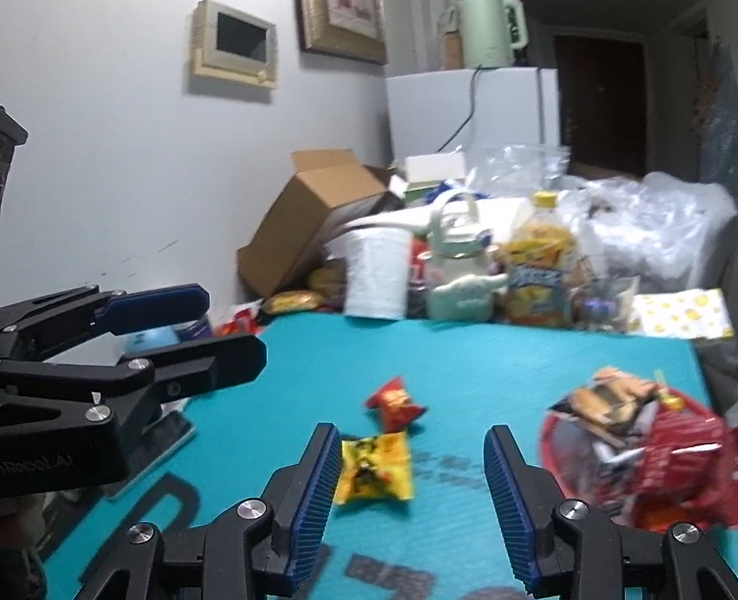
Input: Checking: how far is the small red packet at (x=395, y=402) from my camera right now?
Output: Approximately 38.8 cm
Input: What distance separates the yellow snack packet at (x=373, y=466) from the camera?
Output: Approximately 30.7 cm
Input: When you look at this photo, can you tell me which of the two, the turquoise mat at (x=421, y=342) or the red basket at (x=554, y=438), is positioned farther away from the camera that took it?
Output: The turquoise mat
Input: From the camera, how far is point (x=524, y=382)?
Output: Approximately 41.1 cm
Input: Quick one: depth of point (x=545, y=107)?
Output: Approximately 94.0 cm
